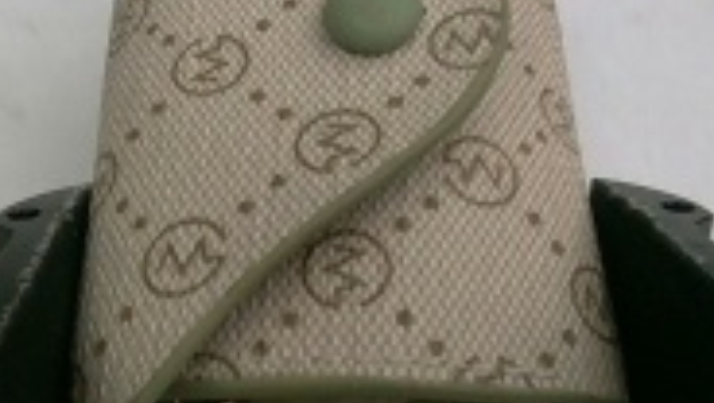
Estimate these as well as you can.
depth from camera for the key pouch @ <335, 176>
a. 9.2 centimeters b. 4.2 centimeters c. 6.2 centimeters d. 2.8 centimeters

a.

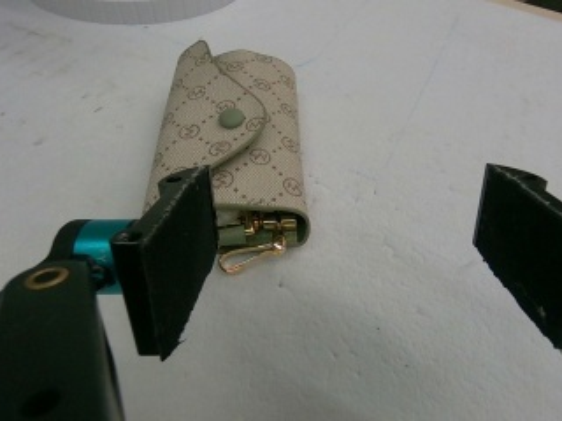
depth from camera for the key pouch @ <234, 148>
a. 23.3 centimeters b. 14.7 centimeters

b.

